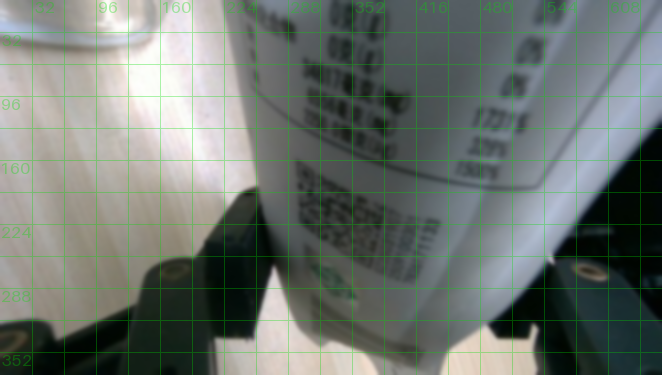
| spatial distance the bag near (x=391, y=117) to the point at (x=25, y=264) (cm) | 13.9 |
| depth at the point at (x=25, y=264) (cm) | 11.6 |
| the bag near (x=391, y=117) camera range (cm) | 4.3 |
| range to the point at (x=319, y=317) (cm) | 8.6 |
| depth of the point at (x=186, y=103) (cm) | 16.1 |
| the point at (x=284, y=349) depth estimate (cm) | 17.4 |
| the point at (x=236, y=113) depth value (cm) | 17.8 |
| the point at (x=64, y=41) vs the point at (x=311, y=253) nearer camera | point at (x=311, y=253) |
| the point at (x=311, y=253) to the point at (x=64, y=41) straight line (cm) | 13.4 |
